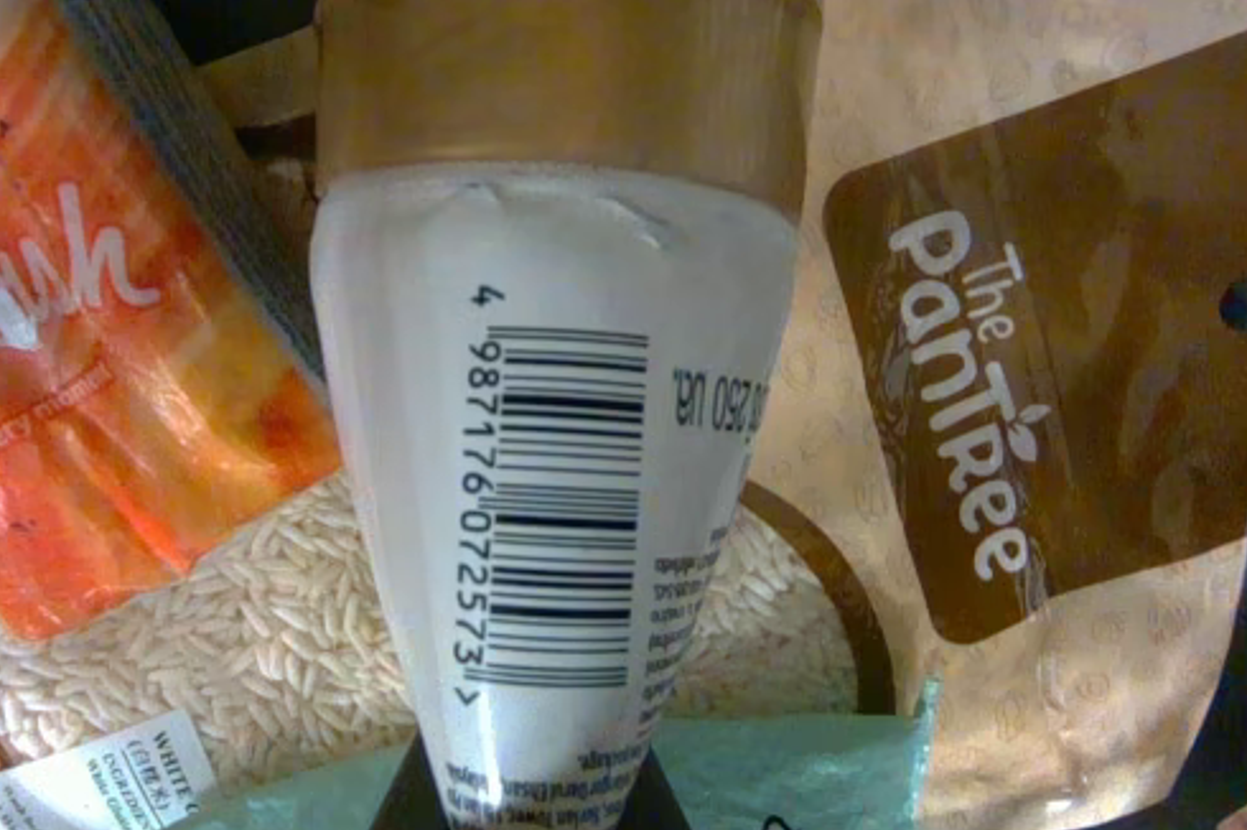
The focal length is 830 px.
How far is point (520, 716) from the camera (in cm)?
6.4
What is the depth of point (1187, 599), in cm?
12.2
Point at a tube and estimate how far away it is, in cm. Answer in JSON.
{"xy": [563, 136], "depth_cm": 5.8}
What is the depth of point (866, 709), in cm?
12.2
